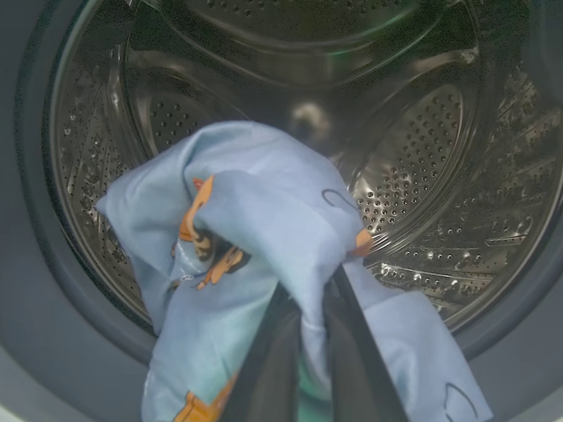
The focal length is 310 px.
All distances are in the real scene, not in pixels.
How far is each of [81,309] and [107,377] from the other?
4.3 centimetres

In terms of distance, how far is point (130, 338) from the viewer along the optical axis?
0.212 meters

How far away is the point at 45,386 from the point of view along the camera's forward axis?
149 millimetres

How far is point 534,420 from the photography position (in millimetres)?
147

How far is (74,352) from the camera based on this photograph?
0.569 feet

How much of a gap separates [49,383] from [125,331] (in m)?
0.061

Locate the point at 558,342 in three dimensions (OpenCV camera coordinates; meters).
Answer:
(0.151, 0.073, 0.146)

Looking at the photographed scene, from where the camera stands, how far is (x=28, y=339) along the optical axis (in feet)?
0.498

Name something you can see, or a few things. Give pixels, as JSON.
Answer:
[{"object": "light-blue garment", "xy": [247, 236]}]

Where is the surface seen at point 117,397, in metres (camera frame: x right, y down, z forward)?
(-0.089, 0.103, 0.178)

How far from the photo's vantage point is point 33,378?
0.477 ft

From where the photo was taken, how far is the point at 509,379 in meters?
0.165

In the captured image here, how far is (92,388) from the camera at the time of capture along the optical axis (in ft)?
0.555
